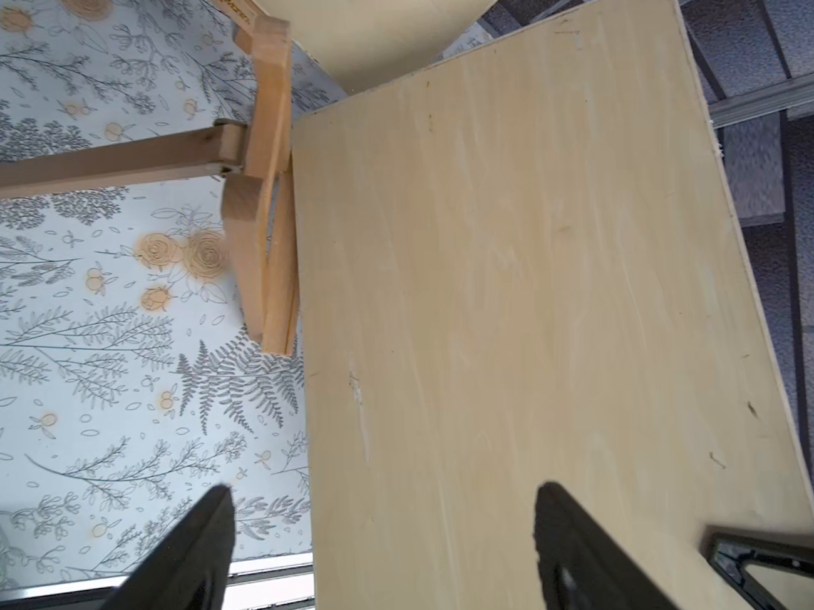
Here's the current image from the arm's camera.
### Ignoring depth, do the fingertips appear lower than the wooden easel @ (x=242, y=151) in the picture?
Yes.

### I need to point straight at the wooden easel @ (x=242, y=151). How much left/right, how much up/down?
66 millimetres left and 41 millimetres up, roughly.

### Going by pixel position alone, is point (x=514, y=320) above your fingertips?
Yes.

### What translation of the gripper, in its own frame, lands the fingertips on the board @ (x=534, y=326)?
Move 99 millimetres right, 68 millimetres down and 162 millimetres forward.

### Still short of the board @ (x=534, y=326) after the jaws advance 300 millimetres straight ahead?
No.

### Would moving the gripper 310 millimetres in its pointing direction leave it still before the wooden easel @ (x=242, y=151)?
No.

